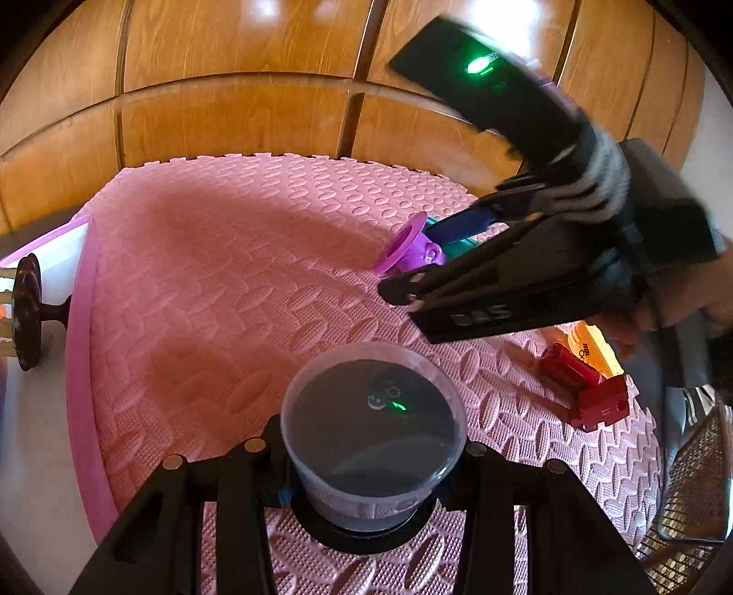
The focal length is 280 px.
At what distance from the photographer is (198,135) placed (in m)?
0.30

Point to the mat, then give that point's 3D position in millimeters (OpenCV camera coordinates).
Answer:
(229, 274), at (-89, -29, 169)

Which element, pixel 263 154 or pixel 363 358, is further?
pixel 263 154

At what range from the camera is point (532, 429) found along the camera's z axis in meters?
0.14

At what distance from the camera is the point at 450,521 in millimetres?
96

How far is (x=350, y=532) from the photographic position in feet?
0.26

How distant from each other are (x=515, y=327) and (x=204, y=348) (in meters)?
0.14

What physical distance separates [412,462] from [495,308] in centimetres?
5.2

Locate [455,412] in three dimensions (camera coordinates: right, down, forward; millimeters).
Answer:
(26, 26, 74)

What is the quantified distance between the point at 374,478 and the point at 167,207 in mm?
287

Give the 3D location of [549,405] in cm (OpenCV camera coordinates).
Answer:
(12.4, 5.8, 15.3)

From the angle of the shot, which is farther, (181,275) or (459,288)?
(181,275)

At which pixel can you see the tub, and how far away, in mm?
(373,430), 69 mm

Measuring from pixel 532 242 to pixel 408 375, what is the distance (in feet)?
0.20

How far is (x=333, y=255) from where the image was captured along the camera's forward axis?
0.21m

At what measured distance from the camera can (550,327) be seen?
21.5cm

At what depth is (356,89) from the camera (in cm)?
31.7

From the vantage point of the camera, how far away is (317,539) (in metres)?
0.08

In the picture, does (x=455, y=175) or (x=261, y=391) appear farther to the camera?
(x=455, y=175)
